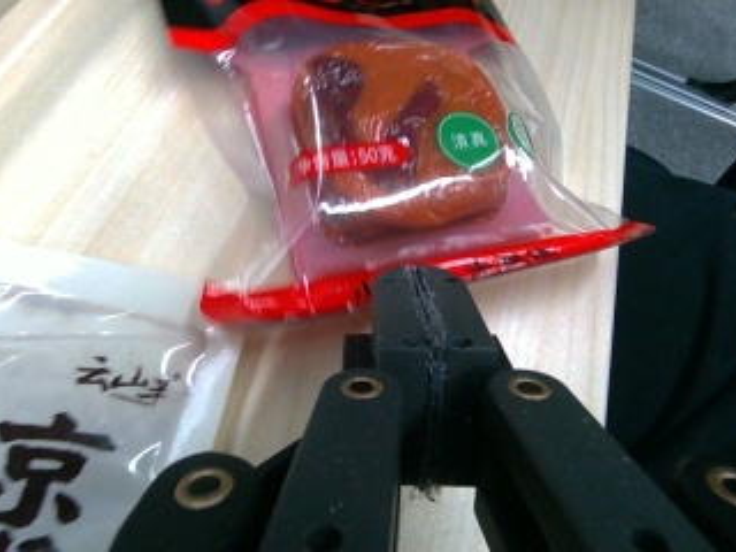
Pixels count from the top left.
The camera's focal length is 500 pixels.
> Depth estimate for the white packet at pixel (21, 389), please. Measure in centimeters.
9.2 cm
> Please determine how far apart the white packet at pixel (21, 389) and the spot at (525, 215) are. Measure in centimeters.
11.6 cm
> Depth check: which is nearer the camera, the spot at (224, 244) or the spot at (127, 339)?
The spot at (127, 339)
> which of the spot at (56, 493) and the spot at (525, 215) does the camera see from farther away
The spot at (525, 215)
